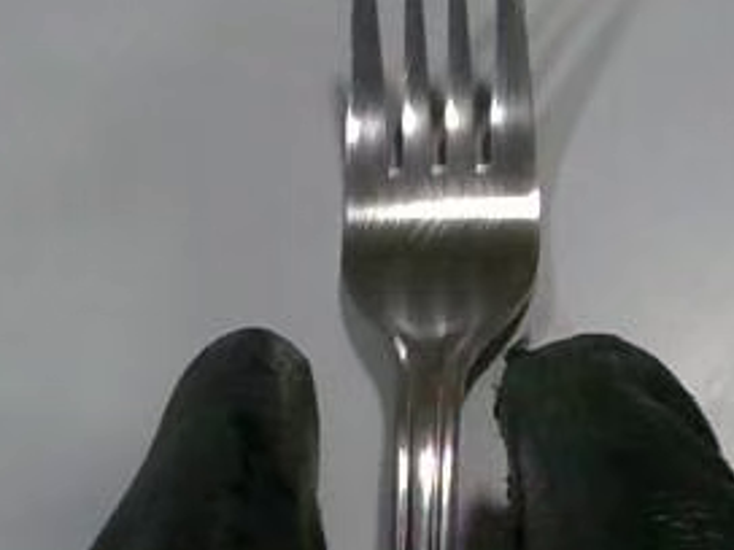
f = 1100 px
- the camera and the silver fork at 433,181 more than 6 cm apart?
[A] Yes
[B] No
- A
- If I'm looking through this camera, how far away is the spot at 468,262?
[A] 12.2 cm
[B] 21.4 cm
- A
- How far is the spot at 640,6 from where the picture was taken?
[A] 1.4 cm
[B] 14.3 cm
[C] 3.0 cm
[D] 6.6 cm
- B
